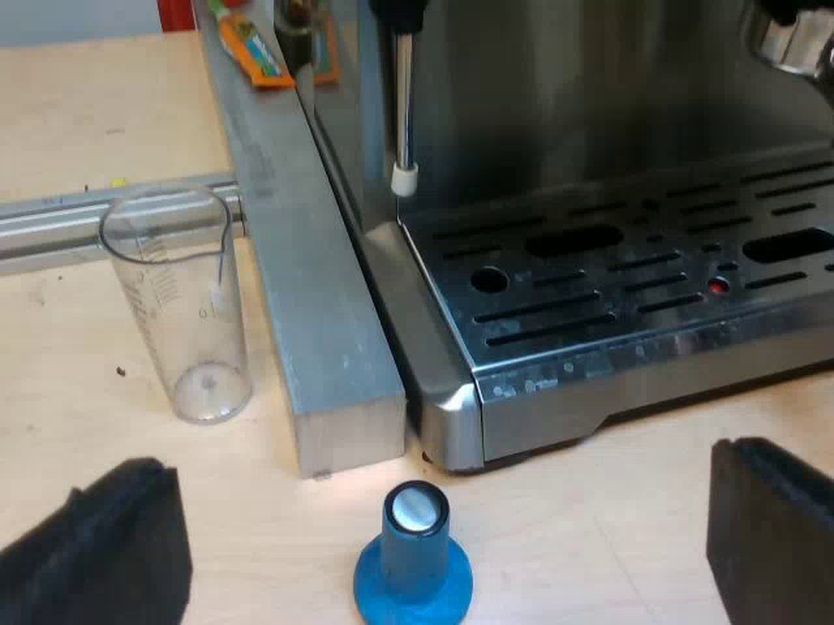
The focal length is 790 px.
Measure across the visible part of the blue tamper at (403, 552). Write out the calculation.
Real size ~ 4.4 cm
Endpoints: (361, 552), (464, 552)
Size in pixels = 464 - 361 = 103 px
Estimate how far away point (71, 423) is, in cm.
39.3
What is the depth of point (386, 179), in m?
0.406
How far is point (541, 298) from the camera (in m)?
0.386
